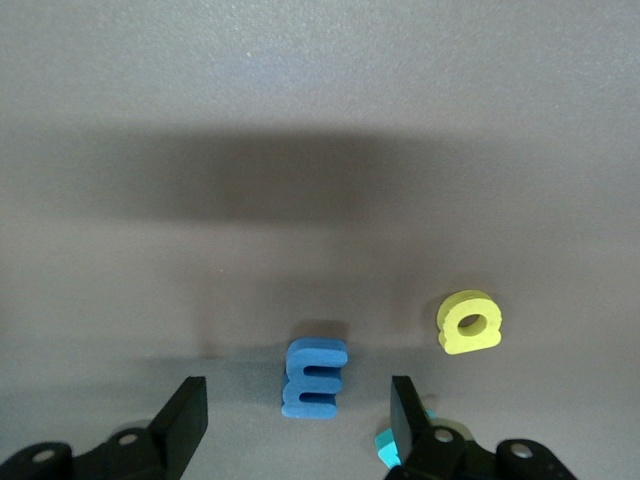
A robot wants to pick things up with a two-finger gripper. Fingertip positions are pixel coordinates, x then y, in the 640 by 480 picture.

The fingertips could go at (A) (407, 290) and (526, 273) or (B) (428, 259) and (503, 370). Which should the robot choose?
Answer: B

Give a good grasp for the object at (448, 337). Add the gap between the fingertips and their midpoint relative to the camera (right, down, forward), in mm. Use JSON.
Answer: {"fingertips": [[411, 328], [521, 309]], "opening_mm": 47, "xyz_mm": [59, 31, 159]}

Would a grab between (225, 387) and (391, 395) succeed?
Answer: Yes

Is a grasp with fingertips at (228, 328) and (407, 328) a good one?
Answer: No

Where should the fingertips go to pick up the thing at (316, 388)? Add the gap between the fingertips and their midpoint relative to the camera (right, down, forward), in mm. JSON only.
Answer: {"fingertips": [[256, 375], [366, 379]], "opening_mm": 47, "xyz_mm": [-4, 56, 163]}

